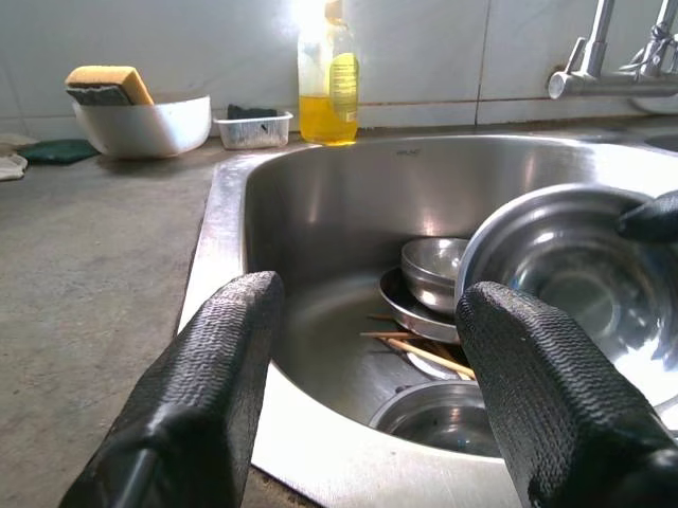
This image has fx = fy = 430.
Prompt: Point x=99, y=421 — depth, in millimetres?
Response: 127mm, roughly.

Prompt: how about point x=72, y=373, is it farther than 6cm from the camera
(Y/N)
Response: Y

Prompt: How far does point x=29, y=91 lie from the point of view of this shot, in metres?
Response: 0.490m from the camera.

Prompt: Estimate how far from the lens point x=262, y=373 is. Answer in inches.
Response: 3.5in.

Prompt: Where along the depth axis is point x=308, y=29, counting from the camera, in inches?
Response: Roughly 18.8in from the viewpoint.

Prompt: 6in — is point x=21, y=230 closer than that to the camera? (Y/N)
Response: N

